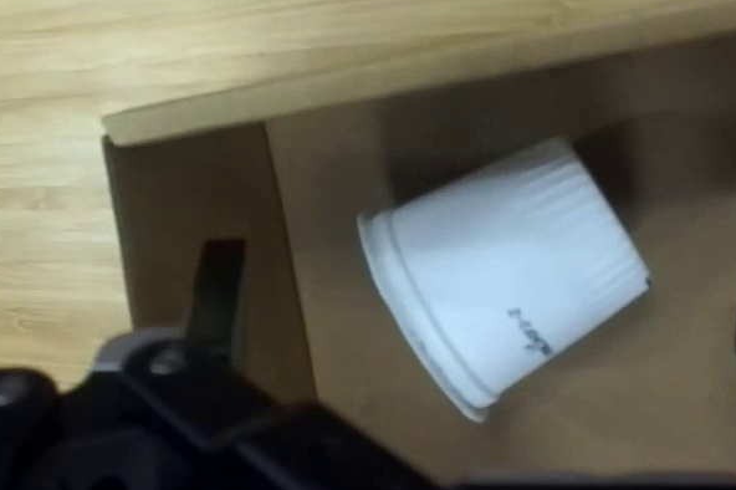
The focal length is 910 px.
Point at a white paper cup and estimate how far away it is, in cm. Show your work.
Pixel: (505, 259)
Edge pixels: (402, 330), (606, 201)
Size in the image = √((606 - 402)² + (330 - 201)²) = 241 px
Real size ≈ 4.7 cm
Distance = focal length · real size / size in the image = 910 · 4.7 / 241 = 17.7 cm
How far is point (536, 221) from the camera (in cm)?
17.9
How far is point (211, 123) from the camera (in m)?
0.164
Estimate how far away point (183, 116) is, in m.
0.165
